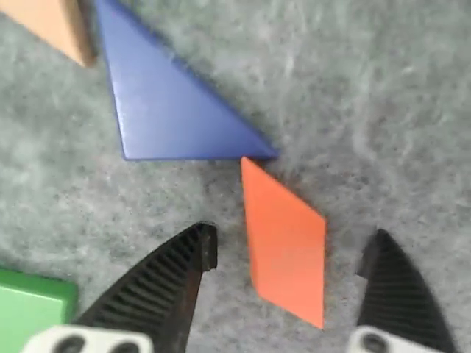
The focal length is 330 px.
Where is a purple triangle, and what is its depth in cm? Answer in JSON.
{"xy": [165, 111], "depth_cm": 9.8}
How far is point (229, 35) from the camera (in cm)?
9.7
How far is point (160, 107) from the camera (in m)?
0.098
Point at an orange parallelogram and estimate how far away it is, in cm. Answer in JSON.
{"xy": [283, 240], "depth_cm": 11.1}
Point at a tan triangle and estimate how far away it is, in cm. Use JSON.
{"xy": [54, 25], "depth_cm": 8.9}
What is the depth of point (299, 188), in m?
0.114
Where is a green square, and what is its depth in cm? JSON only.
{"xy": [30, 308], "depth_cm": 11.9}
